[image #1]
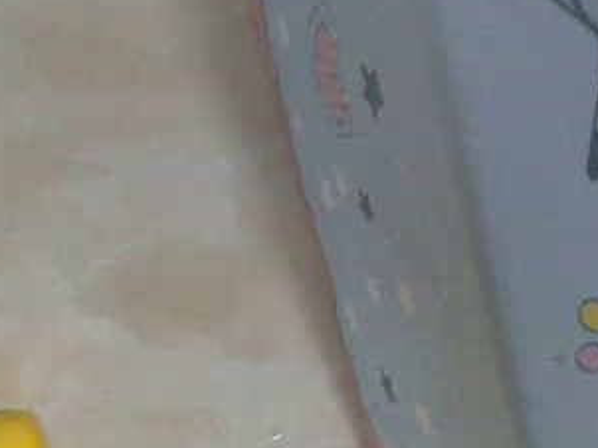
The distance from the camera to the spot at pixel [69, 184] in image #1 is 13.4 centimeters.
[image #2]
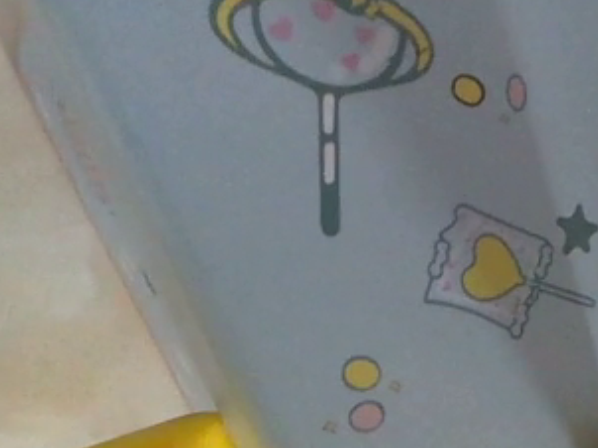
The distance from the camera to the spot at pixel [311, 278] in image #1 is 14.7 centimeters.
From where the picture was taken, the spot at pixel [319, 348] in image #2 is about 7.4 centimeters away.
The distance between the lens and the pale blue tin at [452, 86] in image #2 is 7.7 centimeters.
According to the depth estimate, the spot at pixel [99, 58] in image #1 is 13.3 centimeters from the camera.
